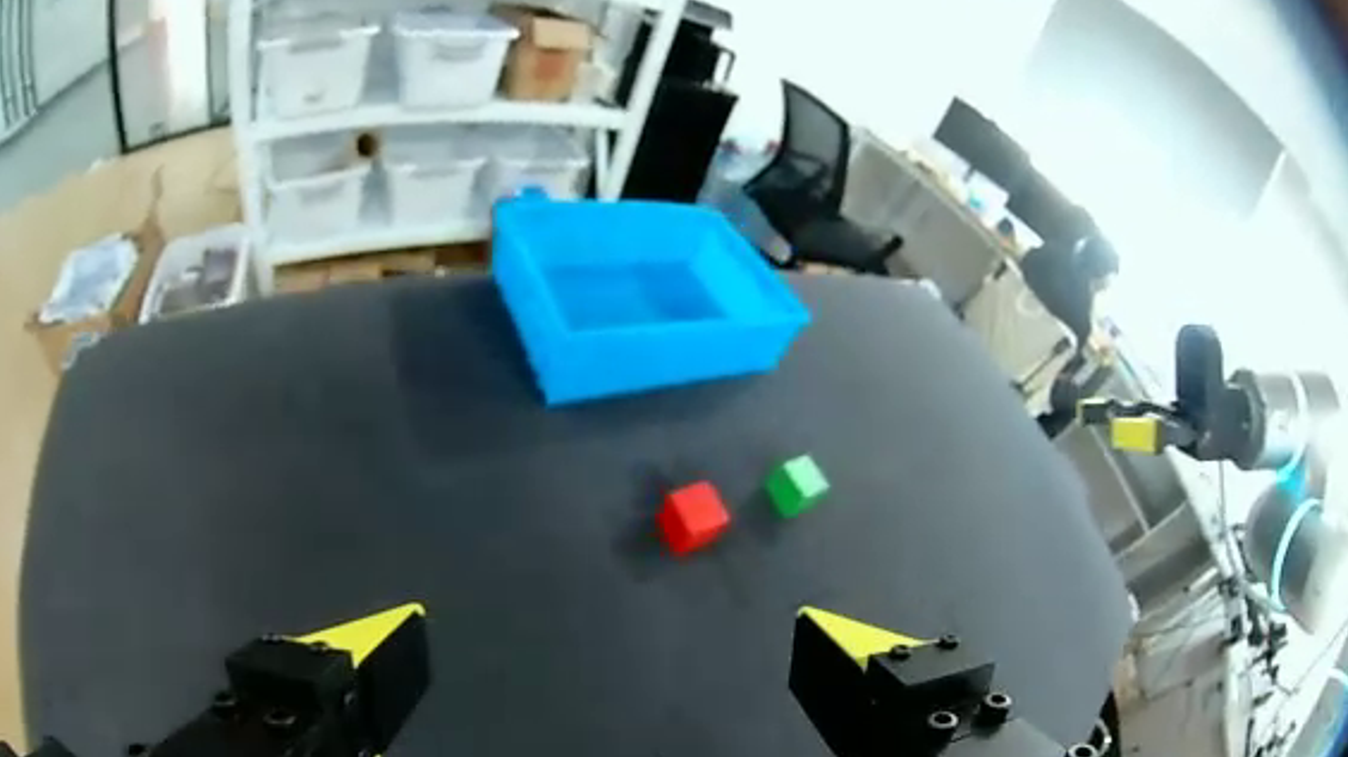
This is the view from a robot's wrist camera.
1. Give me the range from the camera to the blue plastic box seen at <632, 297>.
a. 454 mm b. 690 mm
a. 454 mm
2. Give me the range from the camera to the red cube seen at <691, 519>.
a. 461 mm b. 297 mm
b. 297 mm
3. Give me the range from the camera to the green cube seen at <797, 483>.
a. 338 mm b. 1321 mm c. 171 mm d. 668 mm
a. 338 mm
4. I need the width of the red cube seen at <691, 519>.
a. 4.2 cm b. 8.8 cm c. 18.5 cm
a. 4.2 cm
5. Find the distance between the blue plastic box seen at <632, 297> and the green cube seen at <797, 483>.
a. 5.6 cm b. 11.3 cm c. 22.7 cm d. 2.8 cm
c. 22.7 cm
